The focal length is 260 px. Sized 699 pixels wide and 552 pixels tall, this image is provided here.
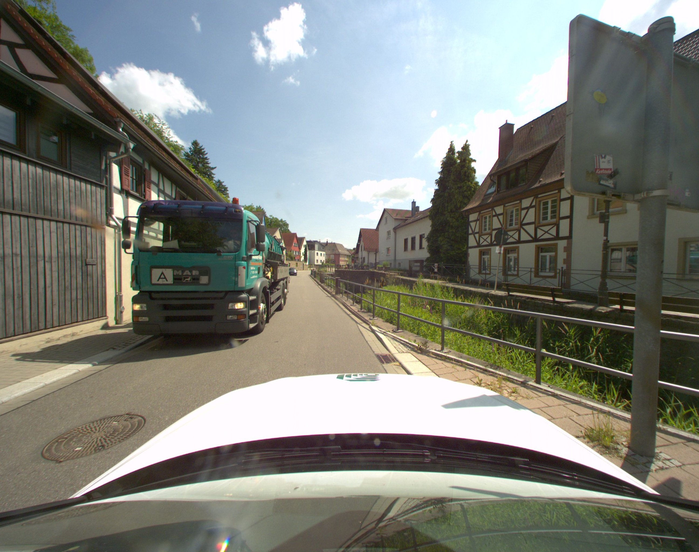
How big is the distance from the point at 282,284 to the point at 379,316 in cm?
431

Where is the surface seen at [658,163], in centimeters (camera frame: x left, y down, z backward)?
(-269, -97, -232)

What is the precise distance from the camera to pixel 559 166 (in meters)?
1.94

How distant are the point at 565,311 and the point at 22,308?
39.5 ft

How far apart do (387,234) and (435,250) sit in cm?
1861

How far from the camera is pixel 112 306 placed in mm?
6881

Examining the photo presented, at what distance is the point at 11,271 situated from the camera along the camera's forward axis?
470 centimetres

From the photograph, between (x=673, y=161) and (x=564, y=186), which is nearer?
(x=564, y=186)

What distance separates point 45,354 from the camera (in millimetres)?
4733

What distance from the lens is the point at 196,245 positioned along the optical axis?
21.1ft

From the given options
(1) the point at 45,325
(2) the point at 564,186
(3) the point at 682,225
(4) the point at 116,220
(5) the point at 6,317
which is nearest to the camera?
(2) the point at 564,186

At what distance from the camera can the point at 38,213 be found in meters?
5.24

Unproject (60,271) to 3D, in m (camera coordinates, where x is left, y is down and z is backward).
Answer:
(6.22, -0.07, -5.54)

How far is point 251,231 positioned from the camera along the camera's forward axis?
610 cm

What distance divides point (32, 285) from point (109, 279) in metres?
1.72

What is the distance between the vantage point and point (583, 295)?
33.7 ft

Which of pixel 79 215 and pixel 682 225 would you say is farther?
pixel 682 225

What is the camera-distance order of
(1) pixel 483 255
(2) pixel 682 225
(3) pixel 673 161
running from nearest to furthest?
(3) pixel 673 161, (2) pixel 682 225, (1) pixel 483 255

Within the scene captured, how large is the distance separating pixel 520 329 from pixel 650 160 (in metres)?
7.45

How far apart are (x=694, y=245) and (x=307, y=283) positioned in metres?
27.1

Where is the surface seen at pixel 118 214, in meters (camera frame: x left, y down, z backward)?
(6.62, -1.66, -7.33)

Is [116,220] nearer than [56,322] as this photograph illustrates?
No

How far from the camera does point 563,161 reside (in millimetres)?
1966
